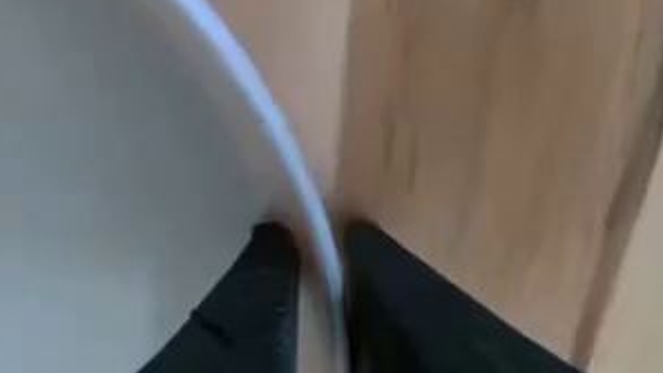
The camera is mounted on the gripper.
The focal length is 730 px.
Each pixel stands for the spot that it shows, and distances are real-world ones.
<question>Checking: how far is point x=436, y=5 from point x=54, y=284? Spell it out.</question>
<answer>eight centimetres</answer>
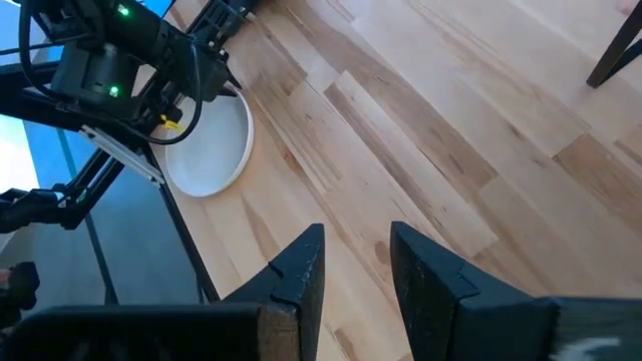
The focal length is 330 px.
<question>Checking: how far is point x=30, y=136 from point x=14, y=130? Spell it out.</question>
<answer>eleven centimetres</answer>
